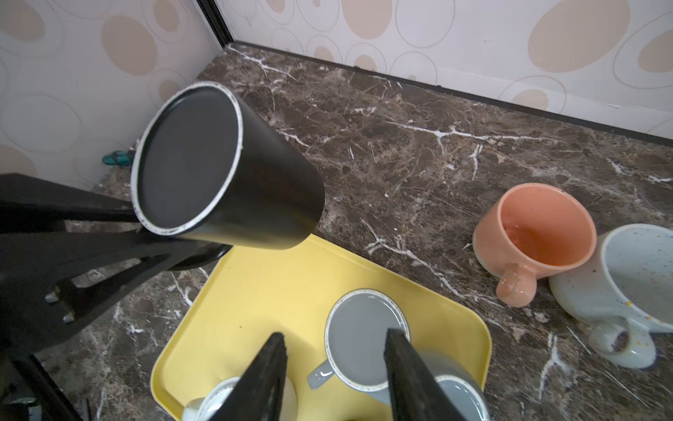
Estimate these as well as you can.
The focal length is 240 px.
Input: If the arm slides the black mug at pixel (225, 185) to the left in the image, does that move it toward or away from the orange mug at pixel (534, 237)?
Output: Away from.
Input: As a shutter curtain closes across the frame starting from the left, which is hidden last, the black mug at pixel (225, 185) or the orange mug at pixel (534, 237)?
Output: The orange mug.
